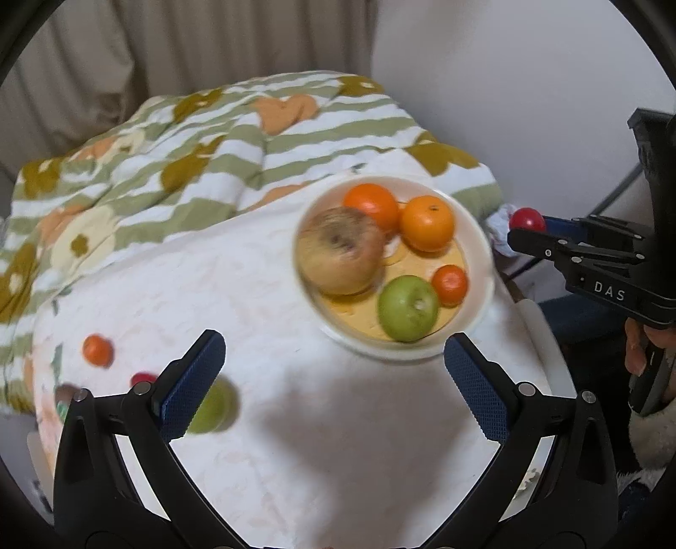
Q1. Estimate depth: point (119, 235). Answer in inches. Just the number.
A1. 19.2

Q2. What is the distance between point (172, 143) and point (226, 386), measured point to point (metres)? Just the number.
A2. 0.791

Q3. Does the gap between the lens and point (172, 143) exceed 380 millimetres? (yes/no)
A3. Yes.

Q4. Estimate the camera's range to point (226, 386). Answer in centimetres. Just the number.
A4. 19.3

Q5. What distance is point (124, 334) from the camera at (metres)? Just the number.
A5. 0.204

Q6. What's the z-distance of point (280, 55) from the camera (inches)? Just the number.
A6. 38.1

